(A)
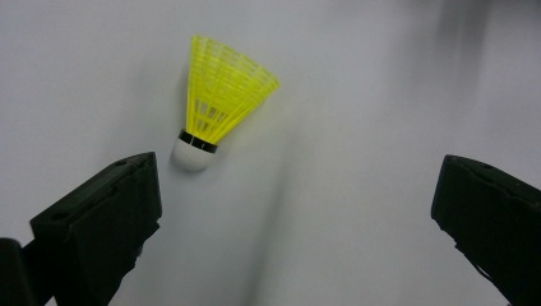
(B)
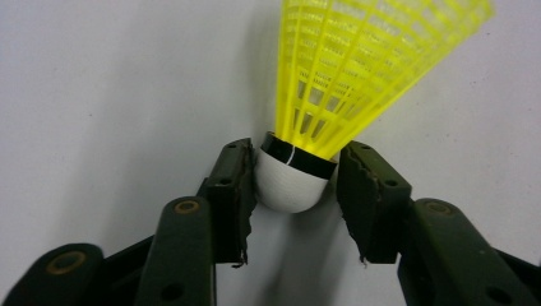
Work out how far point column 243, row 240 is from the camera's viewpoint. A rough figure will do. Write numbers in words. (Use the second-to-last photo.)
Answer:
one hundred ninety millimetres
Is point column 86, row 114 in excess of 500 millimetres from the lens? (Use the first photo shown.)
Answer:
no
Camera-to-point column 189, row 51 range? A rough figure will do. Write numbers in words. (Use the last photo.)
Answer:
one hundred nineteen millimetres
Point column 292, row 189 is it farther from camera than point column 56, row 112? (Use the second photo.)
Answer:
no
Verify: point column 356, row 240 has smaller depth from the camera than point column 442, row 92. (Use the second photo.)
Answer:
yes
